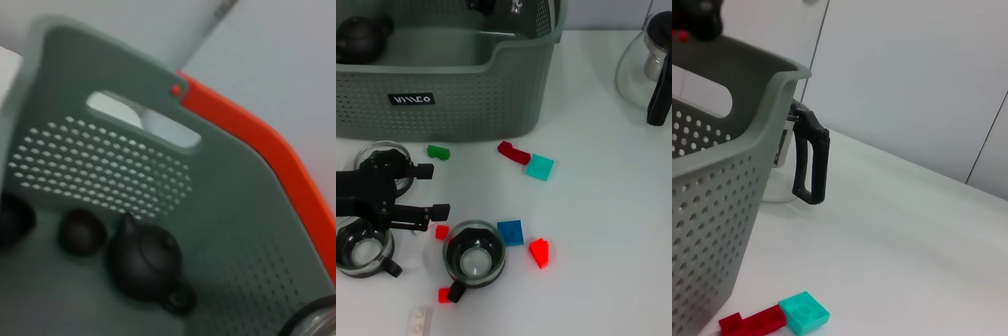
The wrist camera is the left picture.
The camera is separated from the dark teapot at (145, 266) by 15.3 in.
Measured across, the dark teapot at (145, 266) comes to 3.5 in.
